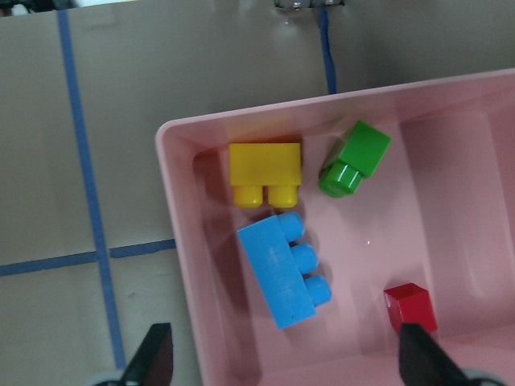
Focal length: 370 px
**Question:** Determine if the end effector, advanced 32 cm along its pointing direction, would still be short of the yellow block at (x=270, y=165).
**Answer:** no

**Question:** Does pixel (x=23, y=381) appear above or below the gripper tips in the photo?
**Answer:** below

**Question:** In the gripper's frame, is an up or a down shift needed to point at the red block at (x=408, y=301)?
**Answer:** down

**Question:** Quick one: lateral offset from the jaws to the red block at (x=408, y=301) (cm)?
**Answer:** right by 11.9 cm

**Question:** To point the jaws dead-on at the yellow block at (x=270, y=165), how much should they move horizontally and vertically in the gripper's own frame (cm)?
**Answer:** left by 0.4 cm, up by 6.4 cm

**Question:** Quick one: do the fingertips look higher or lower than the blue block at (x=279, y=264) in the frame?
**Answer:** lower

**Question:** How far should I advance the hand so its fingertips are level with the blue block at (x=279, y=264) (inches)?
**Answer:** 6.5 in

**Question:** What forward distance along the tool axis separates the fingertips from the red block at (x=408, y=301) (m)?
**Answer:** 0.169 m

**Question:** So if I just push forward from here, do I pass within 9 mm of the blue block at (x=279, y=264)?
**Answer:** no

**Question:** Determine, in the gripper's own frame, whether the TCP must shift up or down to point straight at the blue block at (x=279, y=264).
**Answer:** down

